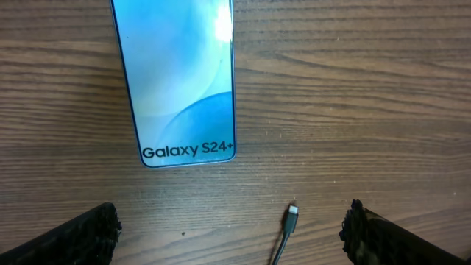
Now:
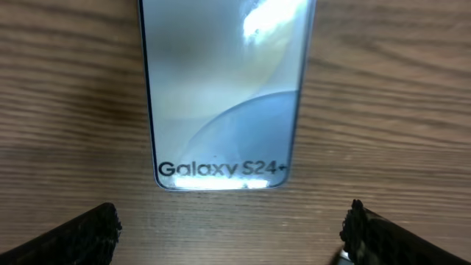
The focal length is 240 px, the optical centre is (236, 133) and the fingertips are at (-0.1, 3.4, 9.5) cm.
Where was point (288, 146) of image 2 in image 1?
[232, 130]
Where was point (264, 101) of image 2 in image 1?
[210, 100]
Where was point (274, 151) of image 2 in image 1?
[222, 134]
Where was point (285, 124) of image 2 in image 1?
[228, 114]
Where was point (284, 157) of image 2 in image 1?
[231, 138]
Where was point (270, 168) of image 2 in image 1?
[221, 147]
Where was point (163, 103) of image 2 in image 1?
[141, 106]
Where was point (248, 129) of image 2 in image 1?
[202, 120]
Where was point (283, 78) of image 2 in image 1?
[221, 83]
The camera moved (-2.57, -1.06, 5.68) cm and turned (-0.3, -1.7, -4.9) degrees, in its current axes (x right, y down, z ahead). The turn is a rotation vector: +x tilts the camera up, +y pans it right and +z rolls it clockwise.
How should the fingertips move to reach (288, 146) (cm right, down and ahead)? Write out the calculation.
In image 1: (232, 130)
Lens distortion: small
Without the rotation = (232, 130) rotated by (0.3, 1.7, 4.9) degrees = (239, 129)
Disparity in x = 239 - 288 = -49 px
Pixels from centre = 239 - 236 = 3 px
Depth = (focal length * move right - pixels from centre * move ahead) / disparity = (240 * (-2.57) - 3 * 5.68) / (-49) = (-616.8 - 17.04) / (-49) = -633.84 / (-49) = 12.9 cm
Right of the camera = (x - centre x) * depth / focal length = (288 - 236) * 12.9 / 240 = 2.8 cm
Down from the camera = (y - centre y) * depth / focal length = (146 - 133) * 12.9 / 240 = 0.7 cm
From the fingertips = (right, down, depth) - fingertips = (2.8, 0.7, 12.9) - (-0.1, 3.4, 9.5) = (2.9, -2.7, 3.4) cm
Between the fingers? no
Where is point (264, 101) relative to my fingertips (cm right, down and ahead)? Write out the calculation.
In image 1: (210, 100)
Lens distortion: small
Without the rotation = (210, 100) rotated by (0.3, 1.7, 4.9) degrees = (220, 97)
Disparity in x = 220 - 264 = -44 px
Pixels from centre = 220 - 236 = -16 px
Depth = (focal length * move right - pixels from centre * move ahead) / disparity = (240 * (-2.57) - (-16) * 5.68) / (-44) = (-616.8 - (-90.88)) / (-44) = -525.92 / (-44) = 12.0 cm
Right of the camera = (x - centre x) * depth / focal length = (264 - 236) * 12.0 / 240 = 1.4 cm
Down from the camera = (y - centre y) * depth / focal length = (101 - 133) * 12.0 / 240 = -1.6 cm
From the fingertips = (right, down, depth) - fingertips = (1.4, -1.6, 12.0) - (-0.1, 3.4, 9.5) = (1.5, -5.0, 2.5) cm
Between the fingers? no
